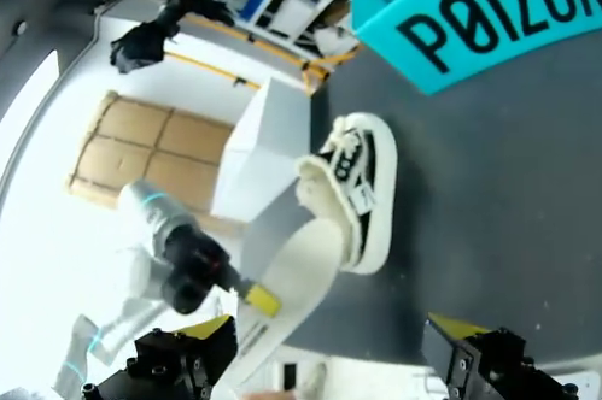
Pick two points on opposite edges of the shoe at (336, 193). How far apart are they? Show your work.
Physical span ≈ 13.8 cm
Edge pixels: (297, 193), (393, 193)
Span in pixels = 393 − 297 = 96 px
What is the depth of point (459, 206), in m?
0.265
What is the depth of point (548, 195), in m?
0.179
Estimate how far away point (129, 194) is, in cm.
37.0
